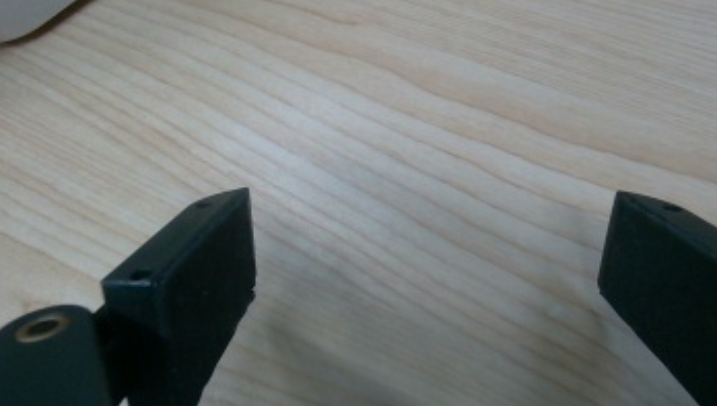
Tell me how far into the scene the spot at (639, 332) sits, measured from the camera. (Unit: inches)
3.3 in
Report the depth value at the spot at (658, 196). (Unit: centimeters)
11.7 cm
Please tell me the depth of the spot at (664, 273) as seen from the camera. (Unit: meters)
0.074 m
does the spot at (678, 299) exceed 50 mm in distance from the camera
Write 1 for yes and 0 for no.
1
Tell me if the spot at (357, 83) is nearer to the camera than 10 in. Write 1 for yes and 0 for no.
1
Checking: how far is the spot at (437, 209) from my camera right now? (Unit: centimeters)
12.0 cm
